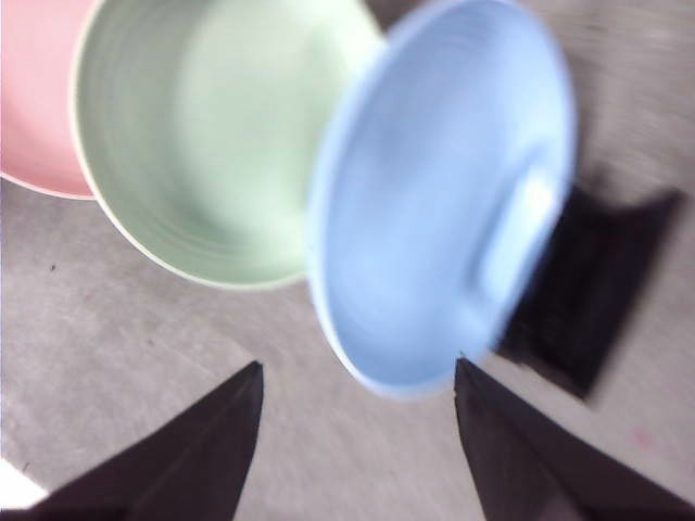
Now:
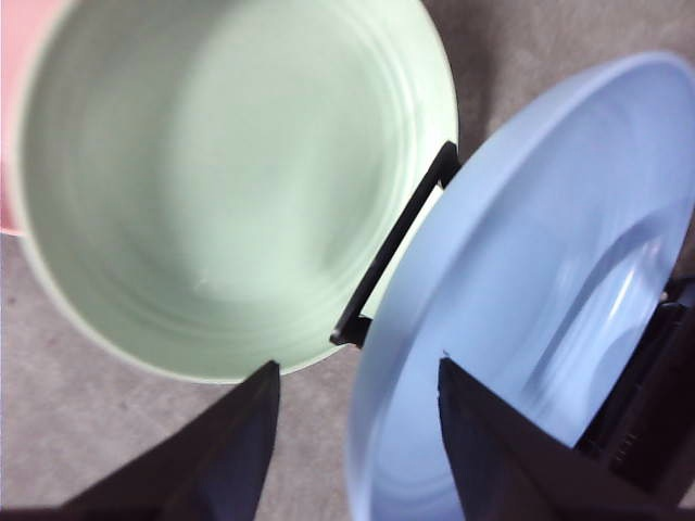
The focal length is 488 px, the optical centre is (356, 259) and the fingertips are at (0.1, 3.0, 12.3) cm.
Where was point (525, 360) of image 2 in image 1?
[459, 262]
